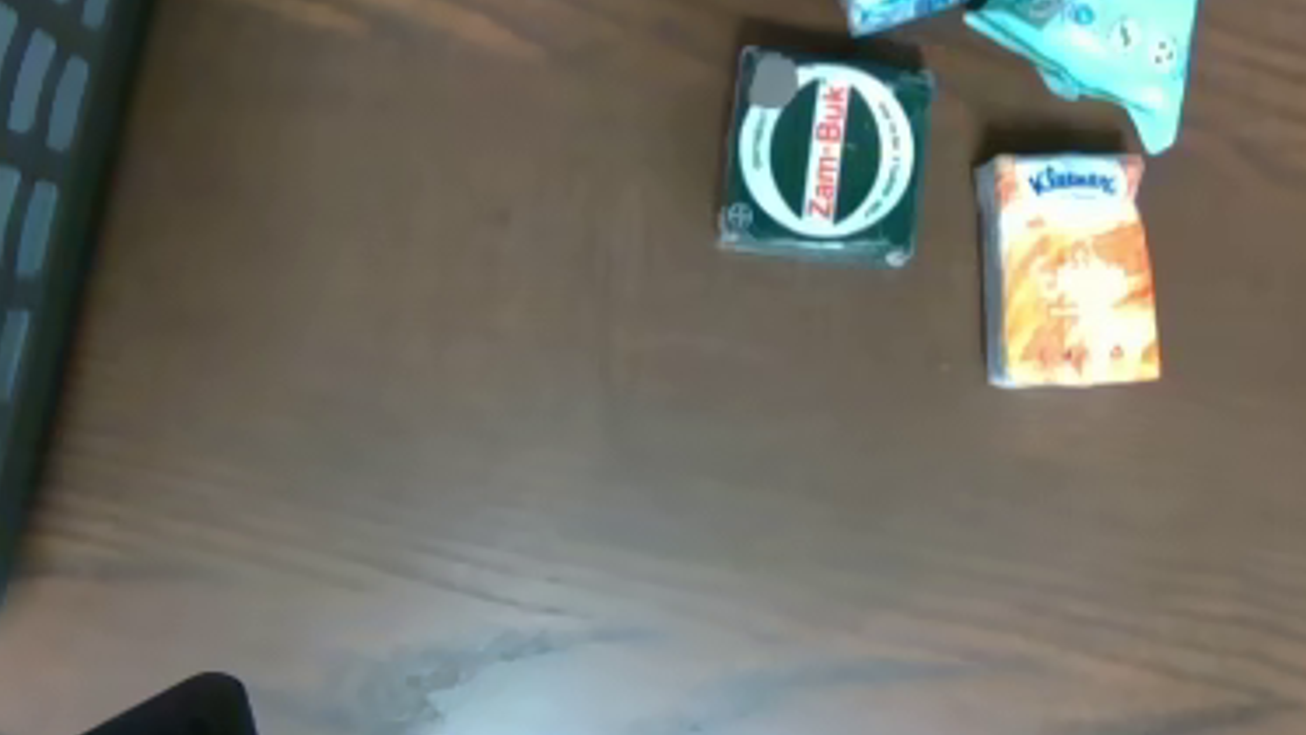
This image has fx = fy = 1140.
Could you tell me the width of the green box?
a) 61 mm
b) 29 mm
a)
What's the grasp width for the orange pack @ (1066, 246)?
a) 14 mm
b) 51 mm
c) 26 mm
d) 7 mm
b)
